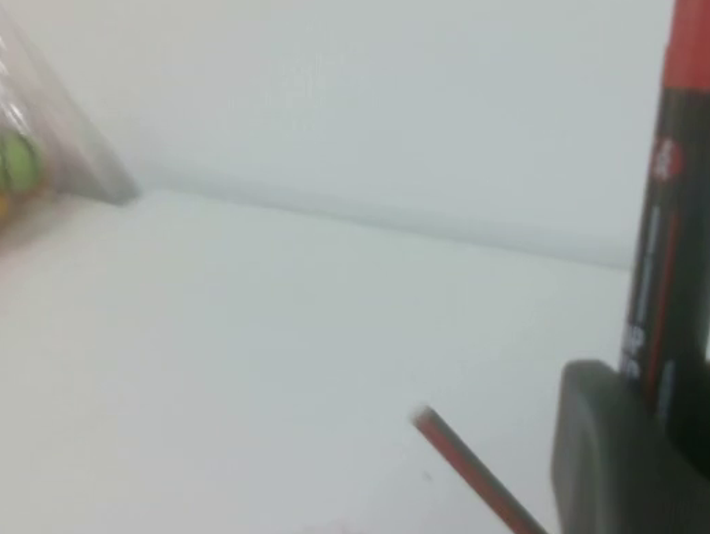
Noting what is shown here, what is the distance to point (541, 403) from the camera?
491mm

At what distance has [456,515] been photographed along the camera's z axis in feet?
1.404

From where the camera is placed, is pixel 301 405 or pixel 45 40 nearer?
pixel 301 405

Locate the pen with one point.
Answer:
[686, 166]

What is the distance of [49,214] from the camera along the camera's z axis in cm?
99.7

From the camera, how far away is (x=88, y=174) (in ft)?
3.188

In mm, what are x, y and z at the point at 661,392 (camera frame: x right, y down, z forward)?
(39, 16, 109)

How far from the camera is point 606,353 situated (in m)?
0.520

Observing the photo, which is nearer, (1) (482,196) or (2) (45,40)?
(1) (482,196)

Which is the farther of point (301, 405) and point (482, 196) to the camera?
point (482, 196)

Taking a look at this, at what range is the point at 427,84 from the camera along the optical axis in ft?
2.020

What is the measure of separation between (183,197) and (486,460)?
583 mm

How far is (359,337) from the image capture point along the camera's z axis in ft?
1.958

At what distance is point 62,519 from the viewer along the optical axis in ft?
1.613

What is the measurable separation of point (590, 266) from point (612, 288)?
0.113 ft

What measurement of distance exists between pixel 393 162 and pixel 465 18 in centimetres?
14.9

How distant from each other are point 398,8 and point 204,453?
33.6 cm

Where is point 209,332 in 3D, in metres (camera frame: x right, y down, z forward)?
(-0.115, 0.052, 0.654)
